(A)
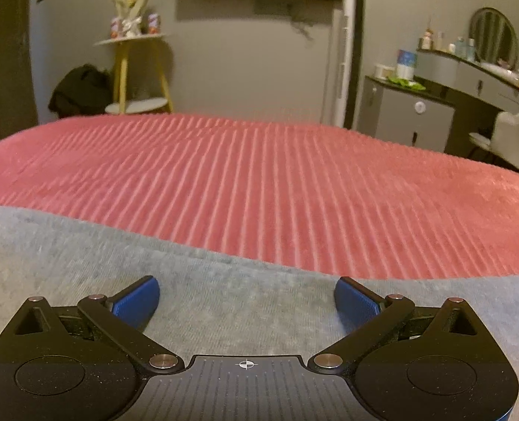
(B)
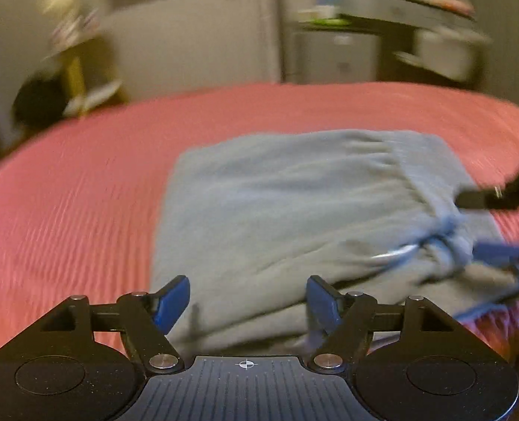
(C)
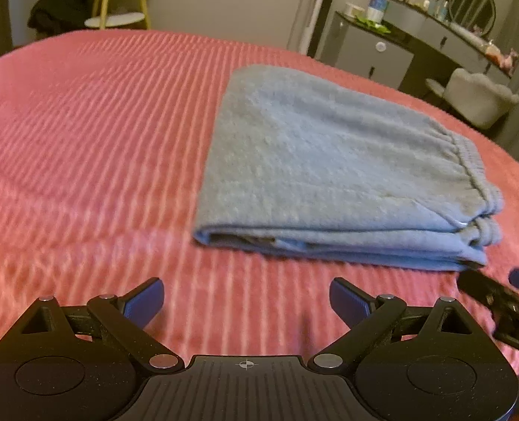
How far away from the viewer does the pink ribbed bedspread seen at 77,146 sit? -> Around 271 millimetres
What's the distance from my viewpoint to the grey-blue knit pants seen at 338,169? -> Around 277 millimetres
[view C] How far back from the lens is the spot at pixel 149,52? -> Around 425 millimetres
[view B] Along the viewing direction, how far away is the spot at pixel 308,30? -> Around 1318 millimetres
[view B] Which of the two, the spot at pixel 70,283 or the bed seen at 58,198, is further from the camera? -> The bed seen at 58,198
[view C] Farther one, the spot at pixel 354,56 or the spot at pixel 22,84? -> The spot at pixel 354,56
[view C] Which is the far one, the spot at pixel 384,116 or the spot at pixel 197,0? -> The spot at pixel 197,0
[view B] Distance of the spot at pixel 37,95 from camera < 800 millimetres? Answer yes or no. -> No
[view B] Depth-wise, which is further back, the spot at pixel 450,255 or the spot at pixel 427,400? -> The spot at pixel 450,255
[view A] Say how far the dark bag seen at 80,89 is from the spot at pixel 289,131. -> Around 1889 millimetres
